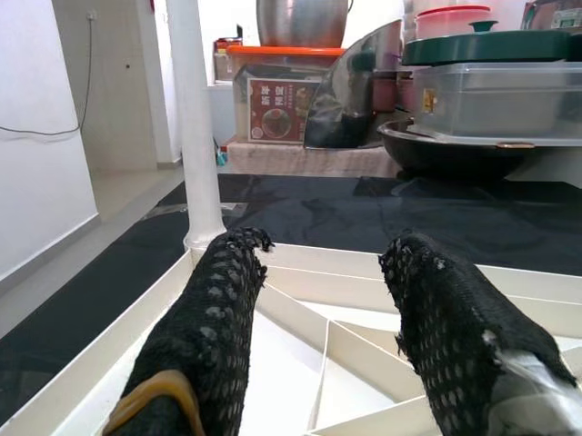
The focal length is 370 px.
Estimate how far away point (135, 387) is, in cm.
6.1
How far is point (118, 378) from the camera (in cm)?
24.9
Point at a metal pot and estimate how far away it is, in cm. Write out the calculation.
Position in the image: (289, 23)
Opposite edges: (257, 24), (345, 24)
Apparent size = 345 - 257 = 88 px
Real size ≈ 26.0 cm
Distance = focal length · real size / apparent size = 370 · 26.0 / 88 = 109.3 cm
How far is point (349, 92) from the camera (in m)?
1.059
